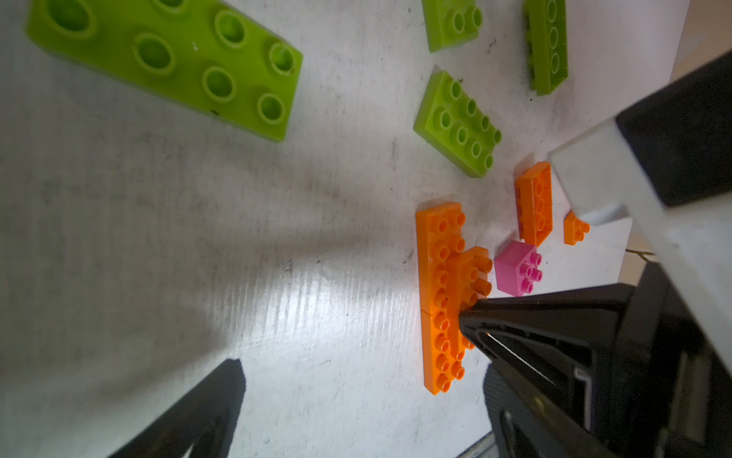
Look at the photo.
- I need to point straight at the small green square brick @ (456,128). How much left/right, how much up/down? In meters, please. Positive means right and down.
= (0.051, -0.071)
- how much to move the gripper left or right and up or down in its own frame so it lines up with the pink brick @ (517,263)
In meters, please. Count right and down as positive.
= (0.121, 0.026)
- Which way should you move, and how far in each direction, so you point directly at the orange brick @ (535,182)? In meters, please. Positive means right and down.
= (0.139, -0.026)
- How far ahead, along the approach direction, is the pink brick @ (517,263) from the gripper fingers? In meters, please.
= 0.105
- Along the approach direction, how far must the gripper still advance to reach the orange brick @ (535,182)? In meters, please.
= 0.138
